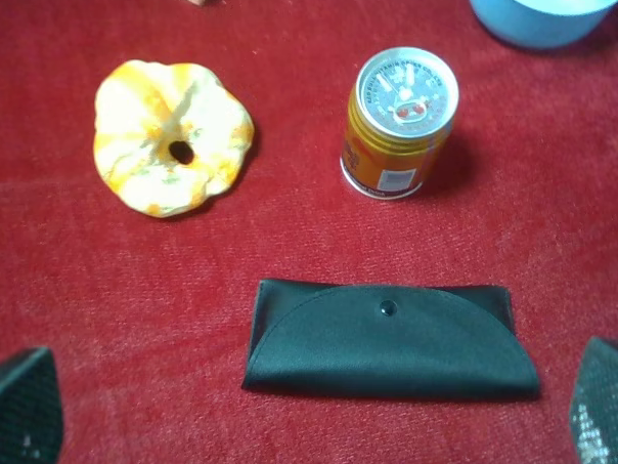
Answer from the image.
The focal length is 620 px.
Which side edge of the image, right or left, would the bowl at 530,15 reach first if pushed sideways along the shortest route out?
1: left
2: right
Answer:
2
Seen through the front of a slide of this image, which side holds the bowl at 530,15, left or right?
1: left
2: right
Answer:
2
